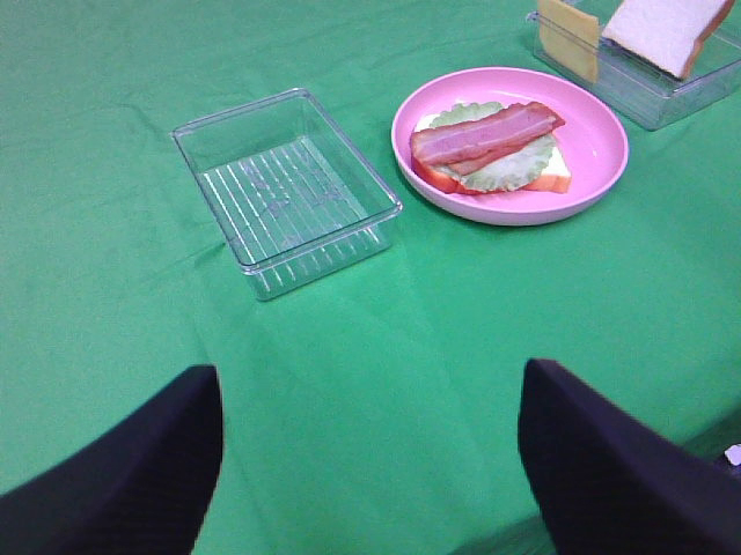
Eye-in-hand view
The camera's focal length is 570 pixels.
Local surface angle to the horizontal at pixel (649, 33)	63 deg
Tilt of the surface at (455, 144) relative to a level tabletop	12 deg
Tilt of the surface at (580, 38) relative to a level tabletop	79 deg
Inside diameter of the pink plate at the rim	20.0 centimetres
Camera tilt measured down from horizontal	52 deg
